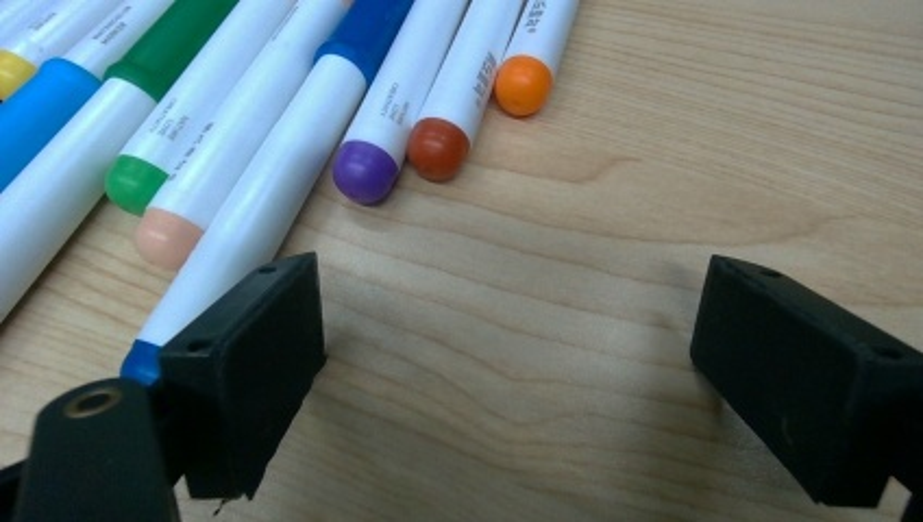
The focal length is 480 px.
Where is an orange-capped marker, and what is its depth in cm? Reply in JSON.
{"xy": [527, 72], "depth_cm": 12.2}
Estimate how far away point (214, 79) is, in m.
0.121
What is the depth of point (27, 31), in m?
0.131
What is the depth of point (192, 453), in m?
0.061
